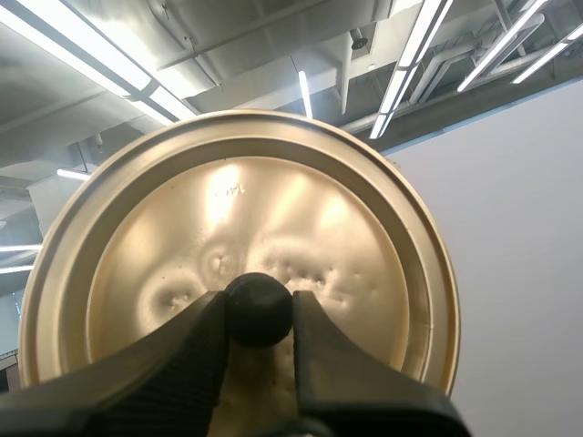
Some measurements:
Operator: Quick sanity check: pixel (426, 19) more than 4 feet out from the camera?
Robot: Yes.
Operator: How far back from the lens is the lid @ (274, 209)? Reply in plain English.
Robot: Estimated at 0.6 feet.
Operator: How much farther from the viewer is pixel (338, 122) than pixel (44, 167)? Reply in plain English.
Robot: The gap is 3.8 feet.
